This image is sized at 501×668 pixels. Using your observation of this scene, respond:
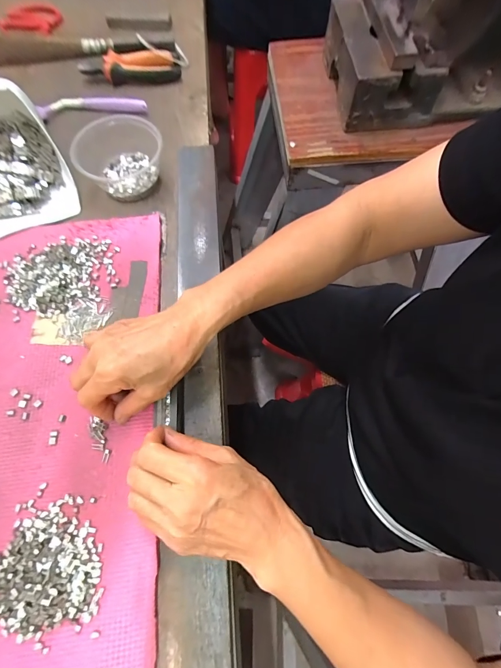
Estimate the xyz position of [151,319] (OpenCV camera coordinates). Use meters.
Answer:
(-0.084, -0.013, 0.277)

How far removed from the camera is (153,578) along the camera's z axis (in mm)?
269

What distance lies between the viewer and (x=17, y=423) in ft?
1.027

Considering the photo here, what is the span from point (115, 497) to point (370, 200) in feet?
1.171

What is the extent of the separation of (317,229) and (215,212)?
0.513ft

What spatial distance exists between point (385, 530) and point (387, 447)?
0.140 m

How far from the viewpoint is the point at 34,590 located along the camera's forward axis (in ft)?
0.842

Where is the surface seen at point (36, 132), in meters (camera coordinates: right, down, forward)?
(-0.286, -0.268, 0.433)

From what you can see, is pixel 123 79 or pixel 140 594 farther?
pixel 123 79

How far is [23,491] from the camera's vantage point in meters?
0.292

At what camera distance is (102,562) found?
270mm

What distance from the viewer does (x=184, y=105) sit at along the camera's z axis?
49.6 centimetres

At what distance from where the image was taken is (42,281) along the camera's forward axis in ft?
1.173

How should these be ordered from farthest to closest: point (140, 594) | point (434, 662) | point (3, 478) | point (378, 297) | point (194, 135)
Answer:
point (378, 297) > point (194, 135) > point (3, 478) > point (140, 594) > point (434, 662)

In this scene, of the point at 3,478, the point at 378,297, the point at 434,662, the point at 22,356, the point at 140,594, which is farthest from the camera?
the point at 378,297

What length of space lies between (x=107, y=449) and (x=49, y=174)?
36.0 cm

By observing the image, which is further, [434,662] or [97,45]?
[97,45]

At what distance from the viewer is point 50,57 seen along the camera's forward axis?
0.533 metres

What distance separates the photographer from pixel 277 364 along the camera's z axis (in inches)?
41.72

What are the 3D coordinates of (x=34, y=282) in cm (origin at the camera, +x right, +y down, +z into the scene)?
(-23.6, -5.6, 35.7)

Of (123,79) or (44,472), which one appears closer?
(44,472)

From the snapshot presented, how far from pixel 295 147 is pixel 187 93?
19.1 centimetres
